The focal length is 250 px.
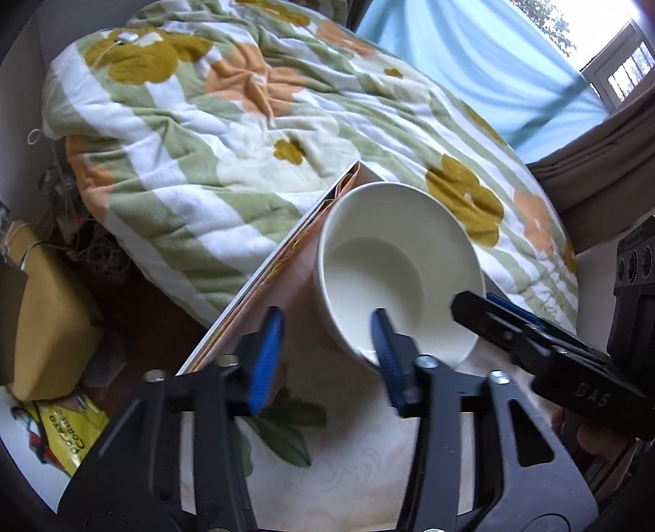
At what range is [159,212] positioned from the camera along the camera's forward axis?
0.337 meters

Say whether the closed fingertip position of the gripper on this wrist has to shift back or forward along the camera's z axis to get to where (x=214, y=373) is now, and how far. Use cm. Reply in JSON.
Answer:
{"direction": "back", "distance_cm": 6.1}

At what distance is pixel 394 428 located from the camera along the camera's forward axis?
14.9 centimetres

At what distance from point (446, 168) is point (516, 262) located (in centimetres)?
34.8

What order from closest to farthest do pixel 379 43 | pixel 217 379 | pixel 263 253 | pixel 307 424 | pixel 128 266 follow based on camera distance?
pixel 217 379, pixel 307 424, pixel 263 253, pixel 128 266, pixel 379 43

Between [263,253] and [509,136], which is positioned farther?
[509,136]

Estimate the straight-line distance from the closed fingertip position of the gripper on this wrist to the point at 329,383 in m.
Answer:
0.052

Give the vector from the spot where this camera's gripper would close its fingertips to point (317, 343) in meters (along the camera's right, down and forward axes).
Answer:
(-0.007, 0.023, 0.023)

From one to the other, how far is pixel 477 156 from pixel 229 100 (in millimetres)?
764

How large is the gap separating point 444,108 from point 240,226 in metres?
0.789

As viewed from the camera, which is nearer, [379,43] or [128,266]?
[128,266]

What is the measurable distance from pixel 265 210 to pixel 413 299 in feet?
0.972

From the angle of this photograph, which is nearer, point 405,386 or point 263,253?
point 405,386

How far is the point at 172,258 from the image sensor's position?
35.9 cm

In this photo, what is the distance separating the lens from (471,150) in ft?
2.269

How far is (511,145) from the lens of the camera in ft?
3.415

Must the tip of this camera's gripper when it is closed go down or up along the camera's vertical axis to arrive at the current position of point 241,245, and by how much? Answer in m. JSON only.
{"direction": "up", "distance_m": 0.048}

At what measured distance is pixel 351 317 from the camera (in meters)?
0.165

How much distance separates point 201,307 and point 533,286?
910 millimetres

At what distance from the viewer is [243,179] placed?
1.363ft

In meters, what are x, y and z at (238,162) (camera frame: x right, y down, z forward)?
(-0.167, -0.169, 0.424)

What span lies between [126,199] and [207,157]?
0.556 ft

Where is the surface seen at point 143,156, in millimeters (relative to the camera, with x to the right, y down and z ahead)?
(-342, -179, 347)

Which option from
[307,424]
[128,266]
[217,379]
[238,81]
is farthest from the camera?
[128,266]

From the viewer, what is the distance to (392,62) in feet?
2.299

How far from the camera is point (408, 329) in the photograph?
0.172 m

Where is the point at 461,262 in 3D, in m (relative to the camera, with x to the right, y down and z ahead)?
(0.094, 0.006, 0.160)
